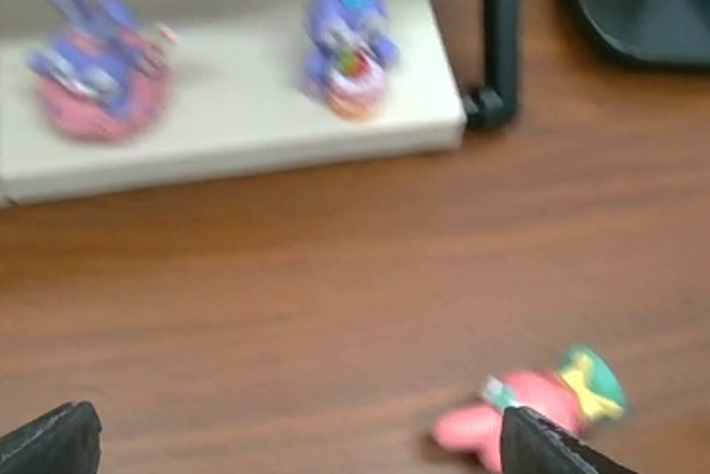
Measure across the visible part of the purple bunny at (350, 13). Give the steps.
Real size ≈ 3.6 cm
Edges: (309, 9), (388, 17)
Size in the image = sqrt((388 - 309)^2 + (17 - 9)^2) = 79 px
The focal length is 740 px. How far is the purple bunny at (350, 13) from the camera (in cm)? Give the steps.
Distance = focal length * real size / size in the image = 740 * 3.6 / 79 = 33.7 cm
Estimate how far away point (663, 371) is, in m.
0.356
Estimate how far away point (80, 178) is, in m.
0.353
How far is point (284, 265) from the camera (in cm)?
36.2
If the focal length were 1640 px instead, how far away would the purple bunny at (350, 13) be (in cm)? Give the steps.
Distance = focal length * real size / size in the image = 1640 * 3.6 / 79 = 74.7 cm
